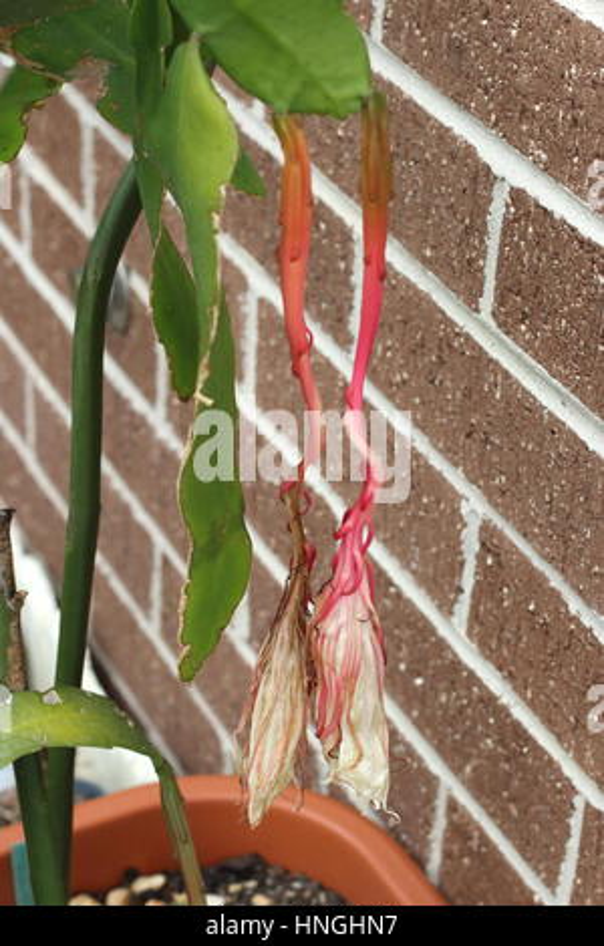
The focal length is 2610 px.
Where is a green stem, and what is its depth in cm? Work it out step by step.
Position in the image: (85, 471)
Edges: (67, 876), (127, 170)
Size in pixels = √((127 - 67)² + (876 - 170)²) = 709 px
Physical size ≈ 31.4 cm
Distance from the camera = focal length · physical size / size in pixels = 2610 · 31.4 / 709 = 115.6 cm
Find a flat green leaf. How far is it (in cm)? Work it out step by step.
Position in the image: (212, 518)
Edges: (188, 679), (224, 300)
Size in pixels = √((224 - 188)² + (679 - 300)²) = 381 px
Physical size ≈ 14.7 cm
Distance from the camera = focal length · physical size / size in pixels = 2610 · 14.7 / 381 = 100.7 cm
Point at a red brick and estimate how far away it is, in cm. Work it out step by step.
Position in the image: (478, 735)
Edges: (377, 574), (562, 856)
Size in pixels = √((562 - 377)² + (856 - 574)²) = 337 px
Physical size ≈ 17.8 cm
Distance from the camera = focal length · physical size / size in pixels = 2610 · 17.8 / 337 = 137.9 cm
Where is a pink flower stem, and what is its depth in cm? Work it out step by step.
Position in the image: (367, 335)
Edges: (351, 592), (379, 93)
Size in pixels = √((379 - 351)² + (592 - 93)²) = 500 px
Physical size ≈ 18.2 cm
Distance from the camera = focal length · physical size / size in pixels = 2610 · 18.2 / 500 = 95.0 cm
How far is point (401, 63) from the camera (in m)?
1.272
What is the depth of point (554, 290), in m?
1.182
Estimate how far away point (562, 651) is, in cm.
126.4
